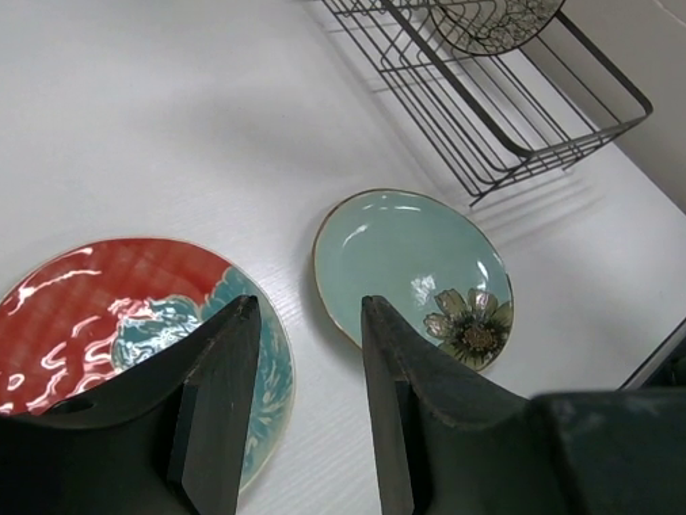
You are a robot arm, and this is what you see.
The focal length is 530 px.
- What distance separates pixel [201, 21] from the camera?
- 605 millimetres.
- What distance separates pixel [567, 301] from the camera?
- 563 millimetres.
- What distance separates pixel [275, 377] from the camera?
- 396 millimetres.
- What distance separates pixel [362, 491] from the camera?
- 395 millimetres.
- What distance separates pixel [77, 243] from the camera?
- 417 millimetres.
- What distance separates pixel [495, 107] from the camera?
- 709 millimetres.
